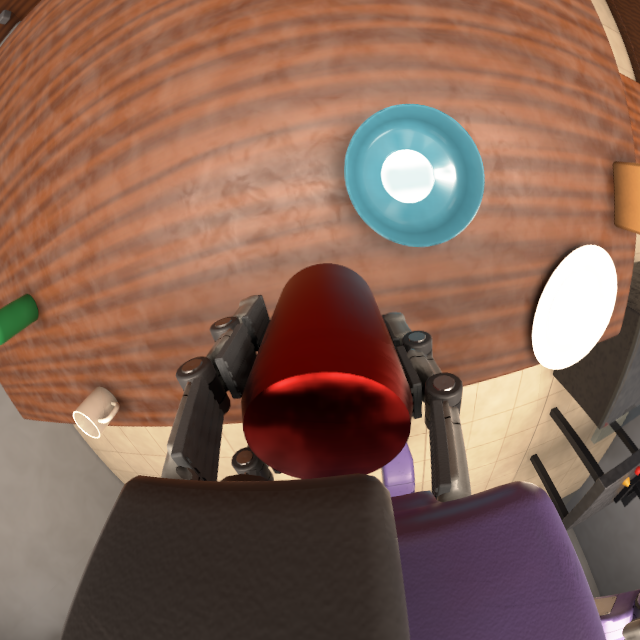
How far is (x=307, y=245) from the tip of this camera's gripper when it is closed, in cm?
24.7

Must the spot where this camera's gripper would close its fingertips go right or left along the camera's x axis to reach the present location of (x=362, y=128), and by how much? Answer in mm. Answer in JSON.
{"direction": "right", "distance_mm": 40}

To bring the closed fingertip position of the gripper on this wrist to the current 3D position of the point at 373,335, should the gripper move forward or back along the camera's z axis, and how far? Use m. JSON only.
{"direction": "back", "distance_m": 0.049}

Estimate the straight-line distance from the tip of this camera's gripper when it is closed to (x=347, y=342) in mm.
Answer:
63

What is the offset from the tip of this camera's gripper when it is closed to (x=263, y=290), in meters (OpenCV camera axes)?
(-0.086, -0.062, 0.244)

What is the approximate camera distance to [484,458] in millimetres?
1772

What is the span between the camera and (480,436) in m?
1.65

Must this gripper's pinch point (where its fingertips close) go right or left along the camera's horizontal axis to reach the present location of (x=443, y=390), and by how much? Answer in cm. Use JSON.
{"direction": "right", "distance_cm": 3.9}

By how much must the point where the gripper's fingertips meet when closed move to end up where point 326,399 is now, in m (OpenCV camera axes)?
(-0.004, 0.004, -0.068)

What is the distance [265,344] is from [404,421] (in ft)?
0.20

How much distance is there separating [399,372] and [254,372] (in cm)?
5.0

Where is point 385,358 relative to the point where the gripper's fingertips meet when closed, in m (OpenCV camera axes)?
(0.016, -0.007, -0.060)

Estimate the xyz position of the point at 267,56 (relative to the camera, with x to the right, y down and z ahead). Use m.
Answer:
(-0.068, -0.342, 0.251)

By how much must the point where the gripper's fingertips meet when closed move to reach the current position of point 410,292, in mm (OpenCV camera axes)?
(124, -60, 240)

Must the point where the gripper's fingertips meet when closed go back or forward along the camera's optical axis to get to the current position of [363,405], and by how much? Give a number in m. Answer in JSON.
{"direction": "back", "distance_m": 0.067}

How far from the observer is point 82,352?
1.520ft

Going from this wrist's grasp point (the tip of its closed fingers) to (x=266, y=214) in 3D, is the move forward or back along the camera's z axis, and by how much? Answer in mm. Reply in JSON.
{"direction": "forward", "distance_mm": 197}

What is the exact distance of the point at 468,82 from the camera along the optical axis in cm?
25.3

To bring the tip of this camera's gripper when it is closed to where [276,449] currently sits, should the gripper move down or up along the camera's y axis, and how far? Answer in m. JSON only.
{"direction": "down", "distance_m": 0.028}

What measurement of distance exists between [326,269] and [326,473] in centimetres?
11.1
